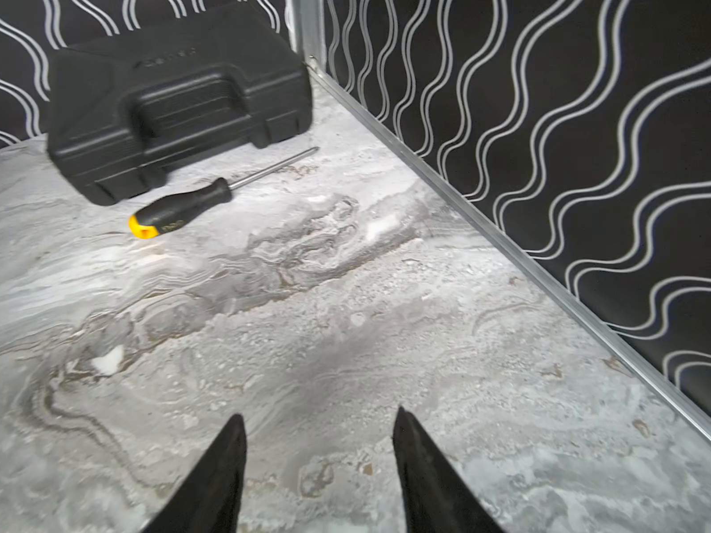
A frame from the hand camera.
Any idea how far point <120, 296> is from point <568, 121>?
[A] 74.3 cm
[B] 34.7 cm
[C] 159.1 cm
=> B
How much farther from the viewer is point <32, 36> than point <120, 296>?
[A] 7.3 cm
[B] 22.4 cm
[C] 12.8 cm
[D] 4.1 cm
=> A
what is the distance from camera to point <317, 100> minus the distance to point <333, 370>
[A] 65.3 cm
[B] 15.8 cm
[C] 132.6 cm
[D] 32.1 cm
=> B
how far away is point <359, 140> from the camera in this shot
[A] 32.3 cm
[B] 20.8 cm
=> A
